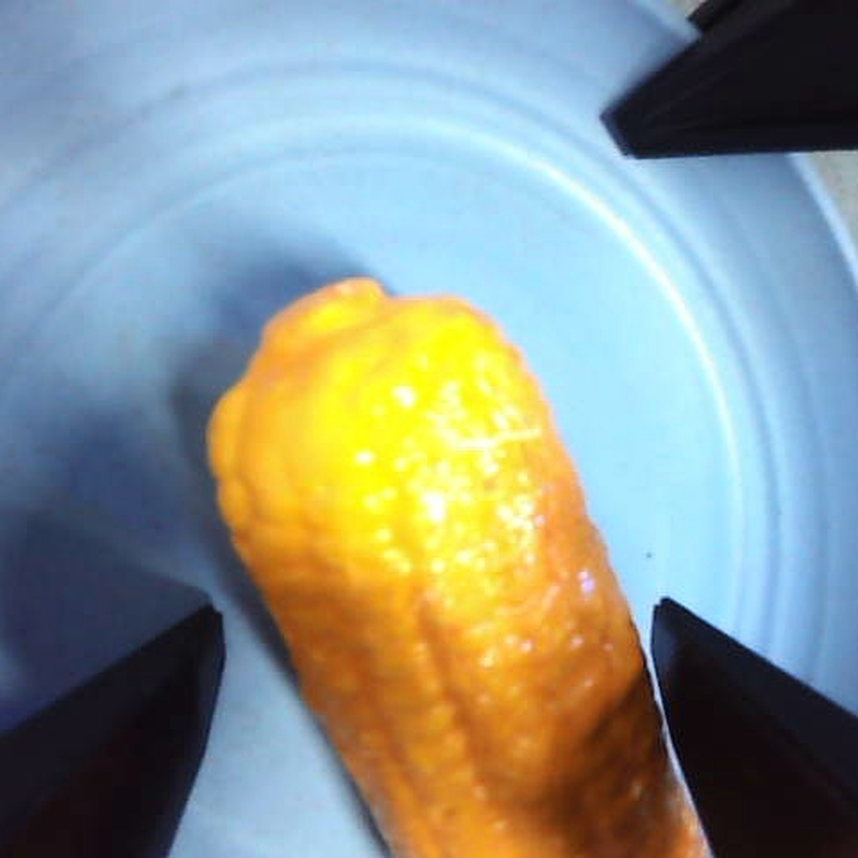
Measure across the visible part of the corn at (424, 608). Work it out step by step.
Real size ≈ 4.5 cm
Opposite edges: (294, 662), (600, 537)
Size in the image = √((600 − 294)² + (662 − 537)²) = 331 px
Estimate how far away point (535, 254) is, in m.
0.163
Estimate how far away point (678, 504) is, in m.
0.181
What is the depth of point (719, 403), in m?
0.188
